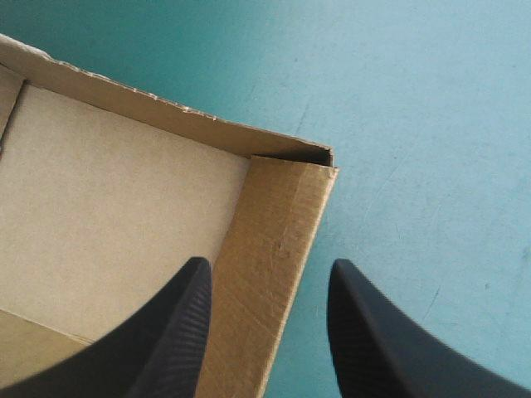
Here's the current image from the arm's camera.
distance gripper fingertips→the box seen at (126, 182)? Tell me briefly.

Measured from the fingertips, the box is 228 millimeters away.

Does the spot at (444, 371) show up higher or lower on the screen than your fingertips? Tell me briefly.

In the picture, the spot at (444, 371) appears lower than the fingertips.

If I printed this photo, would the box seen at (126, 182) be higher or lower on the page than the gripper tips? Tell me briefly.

In the photo, the box seen at (126, 182) appears higher than the gripper tips.

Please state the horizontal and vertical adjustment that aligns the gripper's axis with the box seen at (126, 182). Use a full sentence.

It's 109 millimeters to the left and 42 millimeters down in the gripper's frame.

